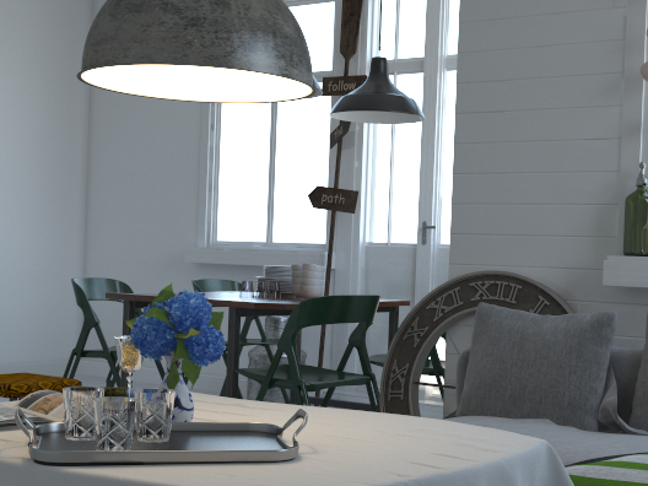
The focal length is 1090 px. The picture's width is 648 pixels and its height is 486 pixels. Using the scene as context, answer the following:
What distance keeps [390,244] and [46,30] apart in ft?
12.7

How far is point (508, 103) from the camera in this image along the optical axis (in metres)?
5.19

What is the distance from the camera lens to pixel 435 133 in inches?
320

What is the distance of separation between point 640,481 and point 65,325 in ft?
24.8

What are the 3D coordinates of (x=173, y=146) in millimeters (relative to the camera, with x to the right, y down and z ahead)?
(-1322, -846, 9702)

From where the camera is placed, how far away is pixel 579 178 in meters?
4.97

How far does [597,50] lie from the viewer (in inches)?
195

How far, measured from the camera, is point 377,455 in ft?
8.14

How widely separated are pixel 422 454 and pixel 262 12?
1111 mm

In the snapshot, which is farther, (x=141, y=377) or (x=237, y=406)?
(x=141, y=377)

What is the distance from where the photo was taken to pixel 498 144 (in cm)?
522

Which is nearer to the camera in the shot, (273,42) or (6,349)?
(273,42)

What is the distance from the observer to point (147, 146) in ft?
32.4

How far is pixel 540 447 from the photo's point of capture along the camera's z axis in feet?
9.06

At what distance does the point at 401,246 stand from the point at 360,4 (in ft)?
6.28

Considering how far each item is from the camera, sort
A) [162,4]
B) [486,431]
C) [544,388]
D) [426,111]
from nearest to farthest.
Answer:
[162,4] → [486,431] → [544,388] → [426,111]

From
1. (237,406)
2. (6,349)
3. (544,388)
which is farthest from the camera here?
(6,349)

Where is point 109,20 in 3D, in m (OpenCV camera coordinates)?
(-0.50, -0.52, 2.61)

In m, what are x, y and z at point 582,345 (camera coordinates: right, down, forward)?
(1.03, 0.41, 4.30)

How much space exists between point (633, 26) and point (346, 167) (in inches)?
156

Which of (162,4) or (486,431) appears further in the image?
(486,431)

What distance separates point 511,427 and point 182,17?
2.20 metres

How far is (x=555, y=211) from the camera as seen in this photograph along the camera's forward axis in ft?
16.5
